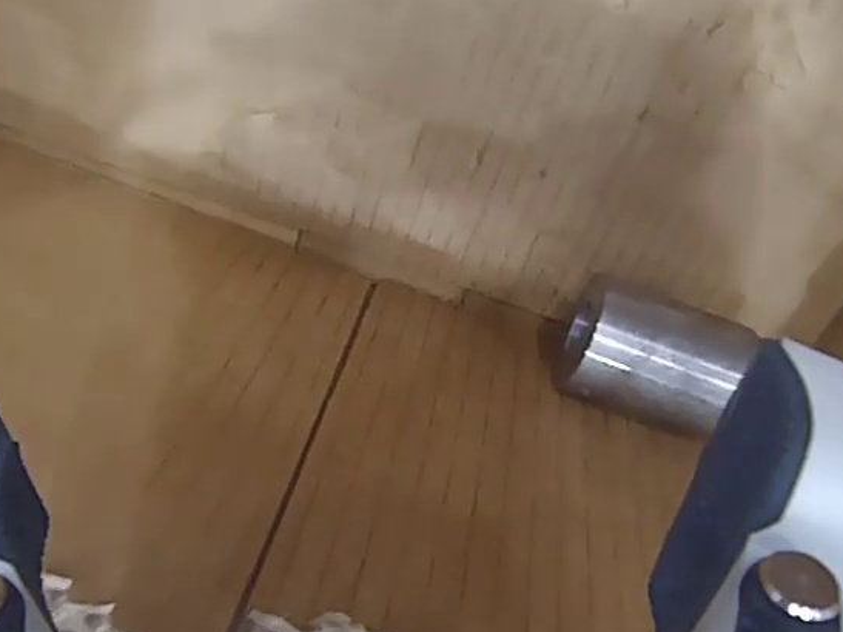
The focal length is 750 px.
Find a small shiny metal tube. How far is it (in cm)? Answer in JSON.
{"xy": [652, 366], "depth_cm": 22.8}
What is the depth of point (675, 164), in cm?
22.4
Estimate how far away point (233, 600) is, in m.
0.16
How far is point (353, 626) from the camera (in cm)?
16.3
